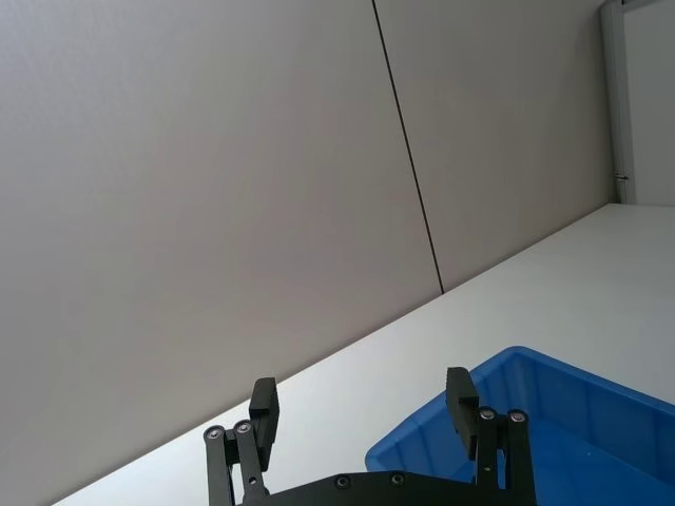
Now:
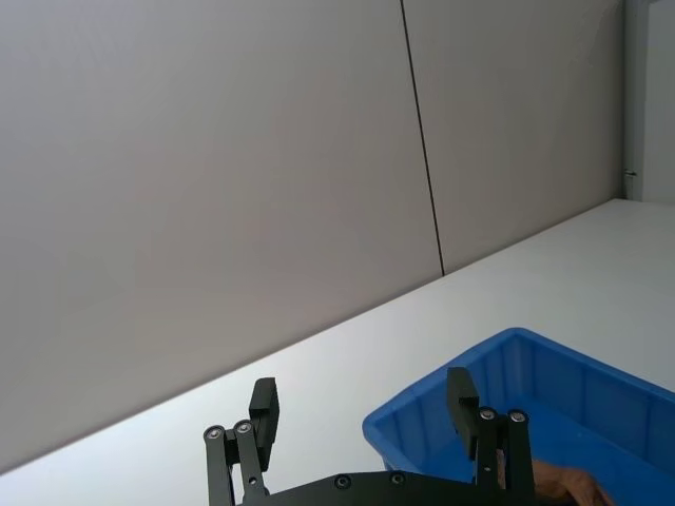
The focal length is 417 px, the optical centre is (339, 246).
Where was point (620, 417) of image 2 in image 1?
[628, 435]
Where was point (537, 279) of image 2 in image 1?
[536, 292]
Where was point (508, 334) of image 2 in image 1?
[509, 354]
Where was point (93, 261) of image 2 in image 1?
[89, 305]
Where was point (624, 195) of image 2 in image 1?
[619, 200]
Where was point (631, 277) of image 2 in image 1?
[630, 284]
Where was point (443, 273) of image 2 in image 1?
[442, 291]
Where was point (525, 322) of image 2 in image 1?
[526, 340]
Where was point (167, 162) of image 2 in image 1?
[158, 202]
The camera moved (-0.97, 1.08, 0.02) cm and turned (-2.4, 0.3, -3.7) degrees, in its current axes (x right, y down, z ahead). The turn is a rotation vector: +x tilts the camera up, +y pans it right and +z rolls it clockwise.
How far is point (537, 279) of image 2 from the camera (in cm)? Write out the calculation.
Match in image 1: (536, 292)
Lens distortion: small
With the camera's turn undone = (536, 292) rotated by (2.4, -0.3, 3.7) degrees = (530, 287)
Disparity in y = 287 - 279 = 8 px, too small to triangulate
Depth ≈ 58.6 cm
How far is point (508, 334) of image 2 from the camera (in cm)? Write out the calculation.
Match in image 1: (509, 354)
Lens distortion: small
With the camera's turn undone = (509, 354) rotated by (2.4, -0.3, 3.7) degrees = (498, 346)
Disparity in y = 346 - 334 = 12 px
Pixels from centre = 346 - 246 = 100 px
Depth = (focal length * move down - pixels from centre * move ahead) / disparity = (417 * 1.08 - 100 * 0.02) / 12 = (450.36 - 2) / 12 = 448.36 / 12 = 37.4 cm
